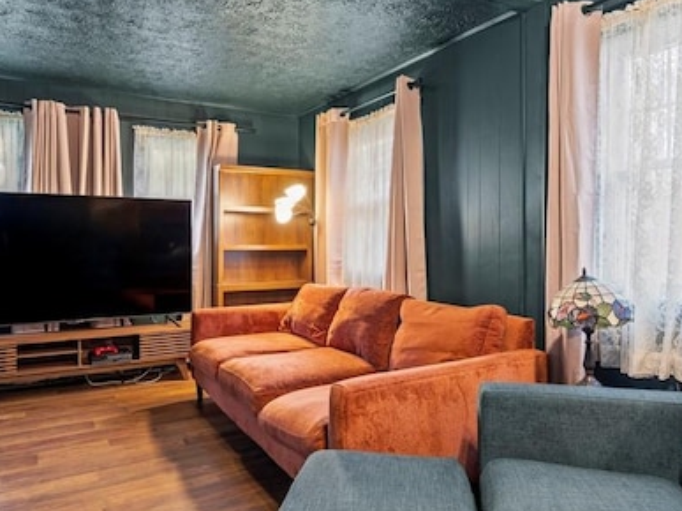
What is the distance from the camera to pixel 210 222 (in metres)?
4.46

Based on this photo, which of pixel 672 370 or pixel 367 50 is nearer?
pixel 672 370

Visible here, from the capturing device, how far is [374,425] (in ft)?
5.84

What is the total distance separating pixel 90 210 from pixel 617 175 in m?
3.43

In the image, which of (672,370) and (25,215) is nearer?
(672,370)

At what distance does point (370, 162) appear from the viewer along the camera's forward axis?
12.4 ft

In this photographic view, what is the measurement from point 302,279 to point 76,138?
2145 mm

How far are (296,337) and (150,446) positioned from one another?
110 cm

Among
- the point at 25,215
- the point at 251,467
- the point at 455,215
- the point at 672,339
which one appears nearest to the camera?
the point at 672,339

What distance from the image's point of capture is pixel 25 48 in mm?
3286

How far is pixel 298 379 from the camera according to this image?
8.17ft

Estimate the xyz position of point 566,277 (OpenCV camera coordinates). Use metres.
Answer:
(1.01, 0.10, 2.23)

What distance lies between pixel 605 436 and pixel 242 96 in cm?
372

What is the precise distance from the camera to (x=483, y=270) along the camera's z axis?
283cm

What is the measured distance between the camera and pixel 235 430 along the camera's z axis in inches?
118

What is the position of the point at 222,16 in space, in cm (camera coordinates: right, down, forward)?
(-64, -130, 278)

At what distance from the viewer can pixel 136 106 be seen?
4317 mm

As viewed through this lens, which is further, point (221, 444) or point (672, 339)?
point (221, 444)

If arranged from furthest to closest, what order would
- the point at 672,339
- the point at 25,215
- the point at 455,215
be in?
the point at 25,215, the point at 455,215, the point at 672,339

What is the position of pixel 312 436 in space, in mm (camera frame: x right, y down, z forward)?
(-100, 668, 1902)

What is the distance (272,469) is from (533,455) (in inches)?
53.5

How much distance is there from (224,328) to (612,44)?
9.15ft

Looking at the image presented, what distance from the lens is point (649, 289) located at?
195cm
